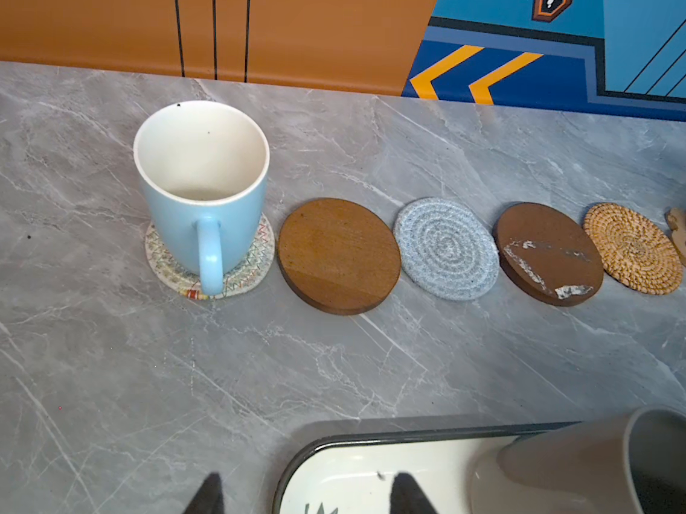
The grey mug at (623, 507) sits eighteen centimetres from the camera.
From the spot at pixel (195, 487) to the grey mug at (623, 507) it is twenty-three centimetres.
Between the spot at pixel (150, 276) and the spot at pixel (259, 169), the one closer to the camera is the spot at pixel (259, 169).
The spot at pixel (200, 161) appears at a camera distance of twenty-nine centimetres.
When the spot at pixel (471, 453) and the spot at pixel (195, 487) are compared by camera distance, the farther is the spot at pixel (471, 453).
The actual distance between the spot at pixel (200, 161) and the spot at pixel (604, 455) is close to twenty-nine centimetres.
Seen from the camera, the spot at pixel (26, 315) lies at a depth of twenty-eight centimetres.
